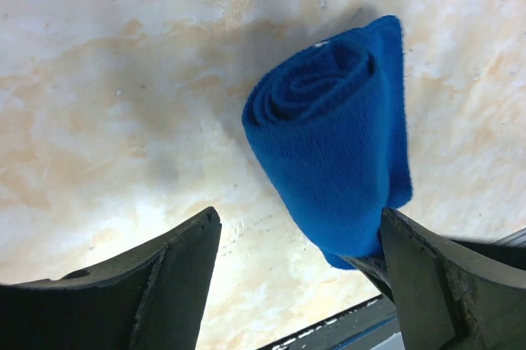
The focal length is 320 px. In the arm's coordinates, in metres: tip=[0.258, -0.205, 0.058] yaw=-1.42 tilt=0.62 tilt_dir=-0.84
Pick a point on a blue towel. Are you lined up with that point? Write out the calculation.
Blue towel: pixel (325, 119)
Spot straight below the gripper: (284, 199)
Error right in the picture ≈ 0.014 m
Error up in the picture ≈ 0.044 m
Picture right, in the arm's axes = (cos(yaw), sin(yaw)) = (cos(-1.42), sin(-1.42)) = (0.150, -0.989)
Picture up, in the arm's axes = (-sin(yaw), cos(yaw)) = (0.989, 0.150)
Move = error right × picture right + error up × picture up = 0.014 × (0.150, -0.989) + 0.044 × (0.989, 0.150) = (0.046, -0.007) m
New position = tip + move = (0.258, -0.205) + (0.046, -0.007) = (0.304, -0.212) m
Length of the move = √(0.046² + (-0.007)²) = 0.047 m
Lined up (within 0.02 m)? 0.047 ≥ 0.02, so no
